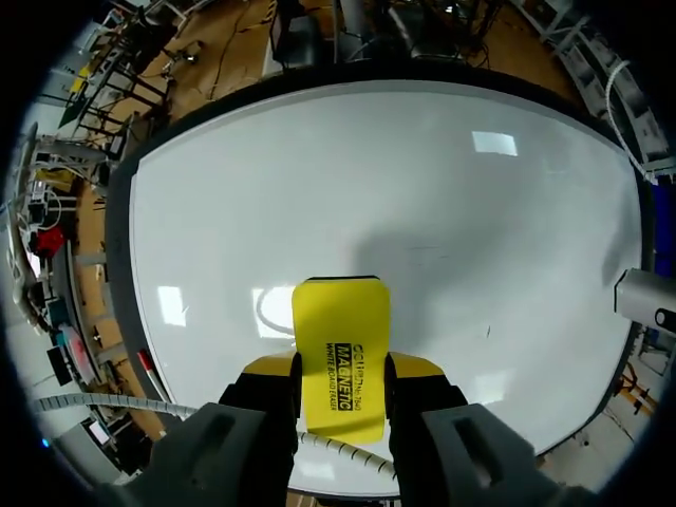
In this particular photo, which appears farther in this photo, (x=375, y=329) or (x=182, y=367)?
(x=182, y=367)

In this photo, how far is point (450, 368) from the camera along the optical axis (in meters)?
0.176

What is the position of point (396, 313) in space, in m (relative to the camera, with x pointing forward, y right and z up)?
(0.178, 0.044, -0.046)

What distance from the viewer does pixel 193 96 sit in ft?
3.300

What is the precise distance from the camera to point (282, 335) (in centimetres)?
19.4

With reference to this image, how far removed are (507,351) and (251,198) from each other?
0.961ft

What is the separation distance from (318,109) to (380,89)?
0.062 meters

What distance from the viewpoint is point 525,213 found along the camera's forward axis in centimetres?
15.3

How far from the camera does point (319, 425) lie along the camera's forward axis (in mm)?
102

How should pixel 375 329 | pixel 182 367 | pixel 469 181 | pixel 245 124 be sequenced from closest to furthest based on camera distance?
pixel 375 329, pixel 469 181, pixel 245 124, pixel 182 367

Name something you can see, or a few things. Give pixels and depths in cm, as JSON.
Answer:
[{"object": "yellow eraser", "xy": [340, 359], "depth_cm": 10.2}]

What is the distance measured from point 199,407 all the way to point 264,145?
14.51 inches

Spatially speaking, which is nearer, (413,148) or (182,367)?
(413,148)

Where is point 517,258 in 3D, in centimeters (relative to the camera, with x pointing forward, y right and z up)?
(15.9, 15.9, 0.0)

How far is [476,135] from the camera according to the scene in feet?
0.503

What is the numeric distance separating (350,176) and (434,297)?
121 mm

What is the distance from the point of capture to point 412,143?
163 mm

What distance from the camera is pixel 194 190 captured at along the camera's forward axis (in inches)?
7.68
